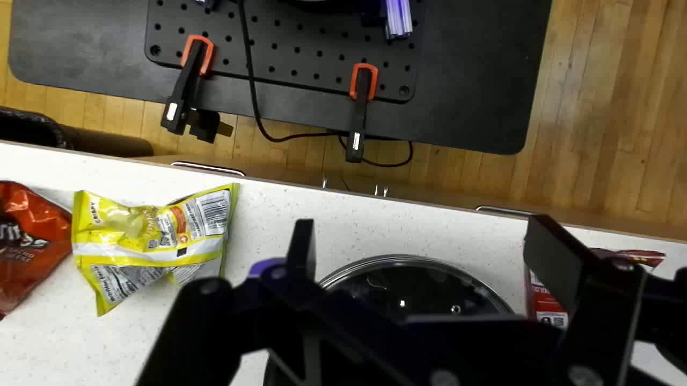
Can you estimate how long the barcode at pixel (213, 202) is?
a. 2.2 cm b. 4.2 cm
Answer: b. 4.2 cm
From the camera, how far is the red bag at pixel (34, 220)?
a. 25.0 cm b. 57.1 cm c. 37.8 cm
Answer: c. 37.8 cm
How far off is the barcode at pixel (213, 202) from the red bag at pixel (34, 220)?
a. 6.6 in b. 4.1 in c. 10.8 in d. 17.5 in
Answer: a. 6.6 in
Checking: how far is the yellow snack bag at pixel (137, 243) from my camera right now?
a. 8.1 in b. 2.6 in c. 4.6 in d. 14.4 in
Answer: d. 14.4 in
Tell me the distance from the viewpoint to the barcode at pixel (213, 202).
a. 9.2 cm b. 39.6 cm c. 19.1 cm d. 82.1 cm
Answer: b. 39.6 cm
